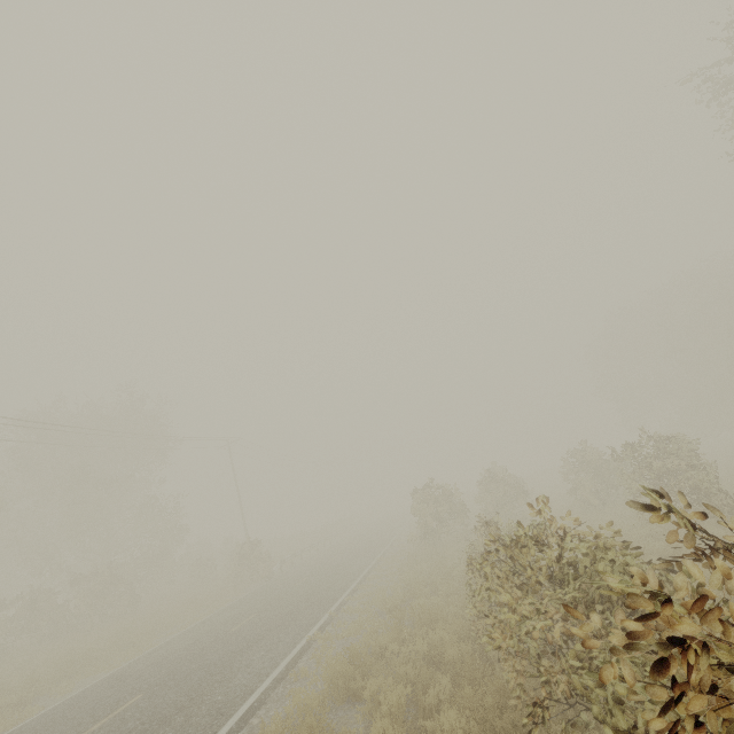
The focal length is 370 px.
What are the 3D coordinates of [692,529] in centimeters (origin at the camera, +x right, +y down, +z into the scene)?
(224, 112, 253)

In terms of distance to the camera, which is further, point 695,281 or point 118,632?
point 695,281

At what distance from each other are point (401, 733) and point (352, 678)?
2.14 meters

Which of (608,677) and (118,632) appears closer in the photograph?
(608,677)

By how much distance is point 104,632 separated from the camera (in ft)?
61.5

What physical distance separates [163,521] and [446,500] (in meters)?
24.0

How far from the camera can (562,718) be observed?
221 inches

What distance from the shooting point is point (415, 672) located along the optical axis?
23.4 feet

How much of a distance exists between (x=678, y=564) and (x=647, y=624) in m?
1.29

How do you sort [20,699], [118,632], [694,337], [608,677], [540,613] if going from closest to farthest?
[608,677]
[540,613]
[20,699]
[118,632]
[694,337]

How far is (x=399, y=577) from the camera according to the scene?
50.3 ft

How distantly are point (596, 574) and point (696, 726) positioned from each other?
363 centimetres

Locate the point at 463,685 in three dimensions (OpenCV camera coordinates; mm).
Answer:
(1688, 5542, 6391)

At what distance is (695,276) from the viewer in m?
34.7

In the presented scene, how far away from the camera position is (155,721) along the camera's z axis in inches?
306

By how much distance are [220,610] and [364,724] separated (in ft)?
47.5

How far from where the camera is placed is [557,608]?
4.66 metres

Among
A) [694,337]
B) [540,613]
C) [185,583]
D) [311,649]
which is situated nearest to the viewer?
[540,613]

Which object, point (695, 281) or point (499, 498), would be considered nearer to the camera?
point (499, 498)

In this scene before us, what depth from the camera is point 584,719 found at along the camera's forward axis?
5129 millimetres

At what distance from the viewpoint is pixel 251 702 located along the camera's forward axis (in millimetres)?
7820

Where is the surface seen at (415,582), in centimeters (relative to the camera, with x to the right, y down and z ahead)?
(169, 746, 1273)
